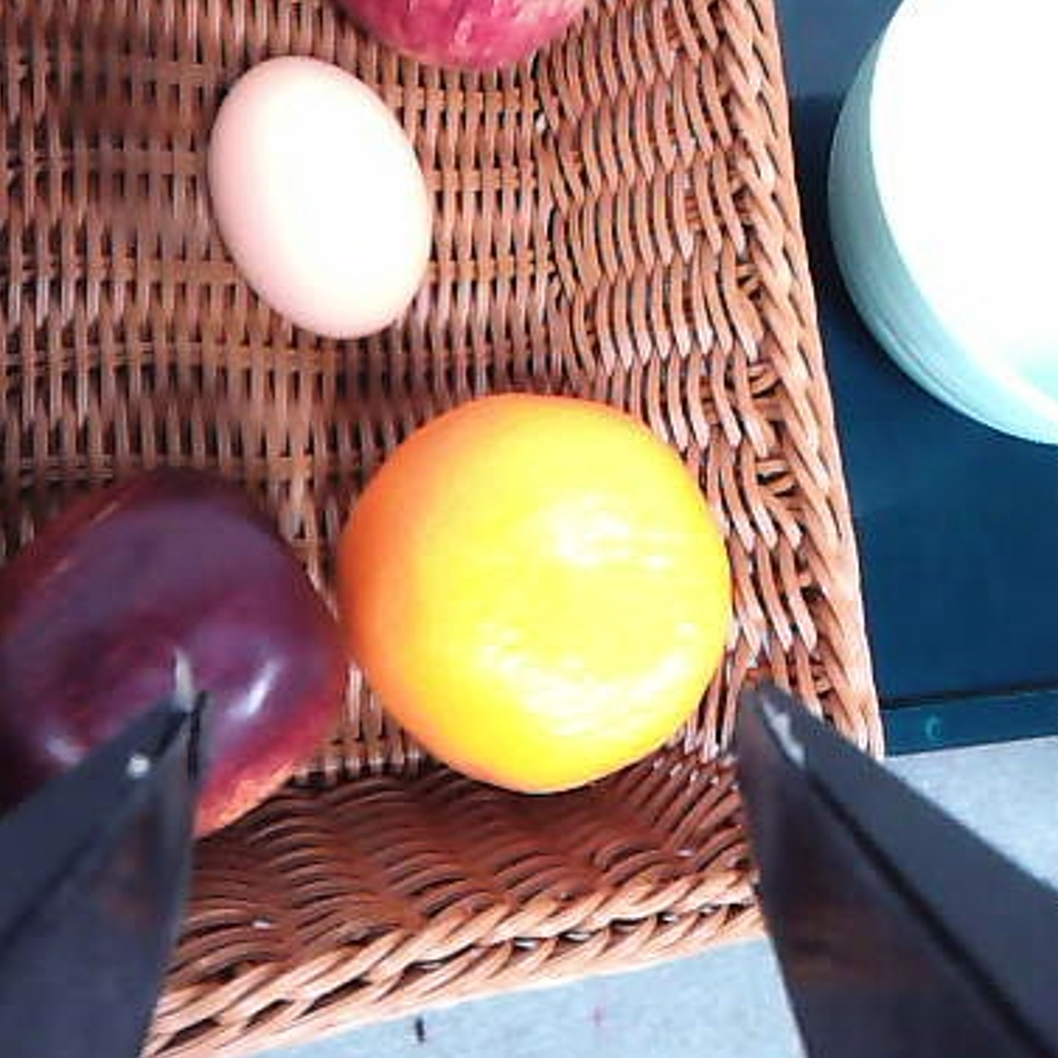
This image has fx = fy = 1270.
To place the egg at the basket located at [9, 301], the robot would have to move it horizontally to the left in the image.
Looking at the image, the egg is positioned relative to the dark red apple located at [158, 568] in this vertical direction: up.
Taking the dark red apple as reference, the egg appears on the right side in the photo.
Looking at the image, the basket located at [9, 301] is positioned relative to the dark red apple in this vertical direction: up.
